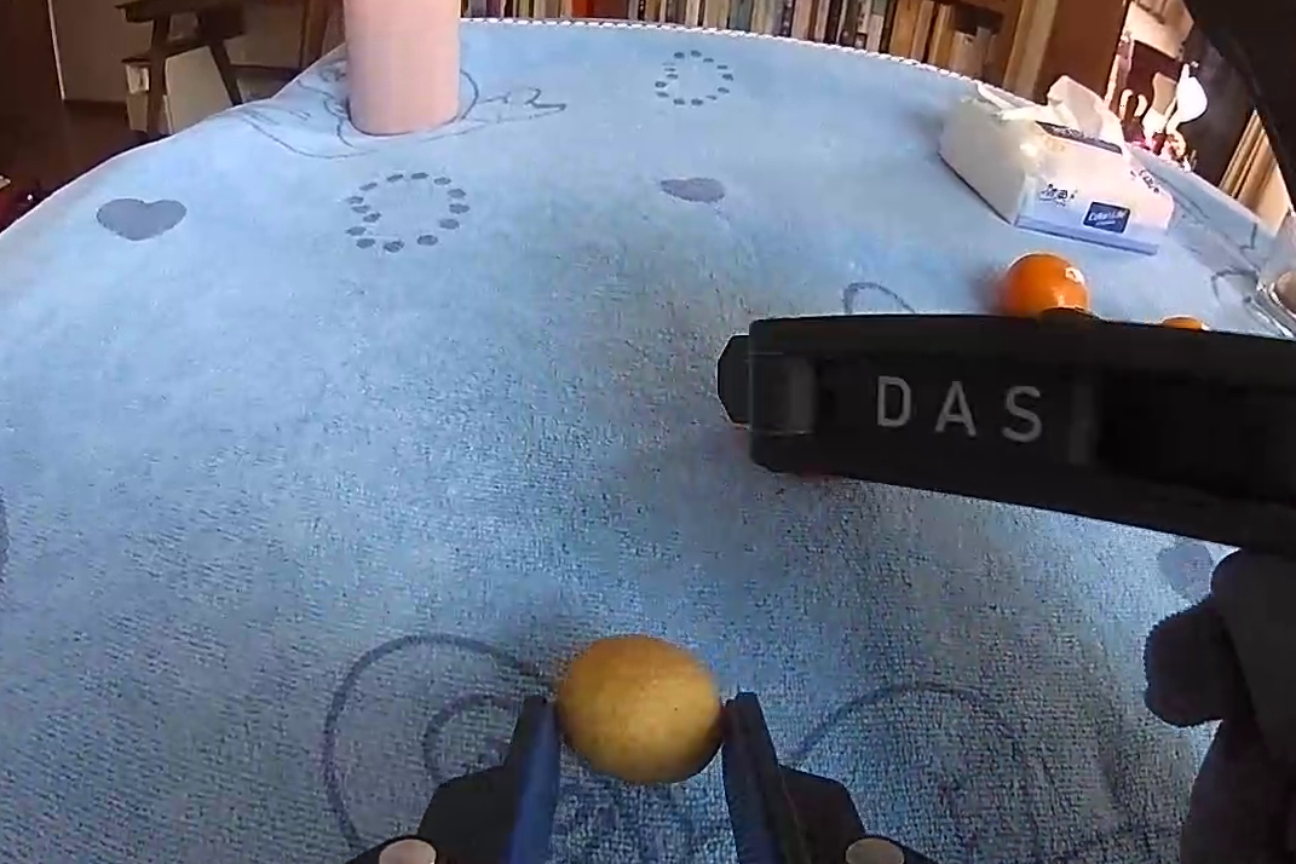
The direct distance between the tissue pack at 1054,178 and the orange at 1041,282 works out to 12.5 centimeters.
The width across the small yellow-tan fruit at 637,702 works out to 2.5 centimeters.
The distance from the camera to the tissue pack is 31.3 centimeters.
Of the pair the orange at 1041,282 and the small yellow-tan fruit at 637,702, the one farther out is the orange.
